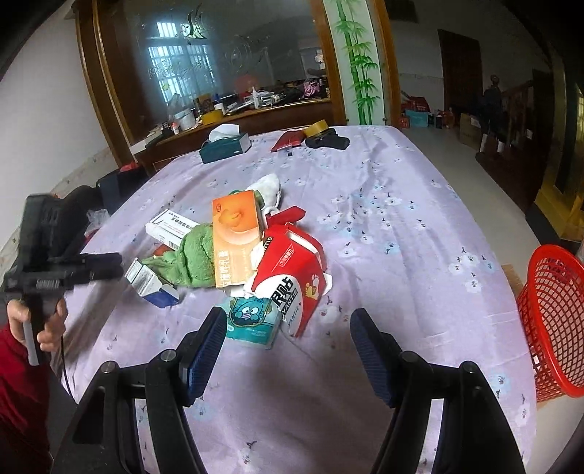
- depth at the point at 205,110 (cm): 94.7
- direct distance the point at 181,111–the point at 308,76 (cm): 72.7
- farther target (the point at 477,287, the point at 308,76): point at 308,76
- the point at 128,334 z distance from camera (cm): 21.6
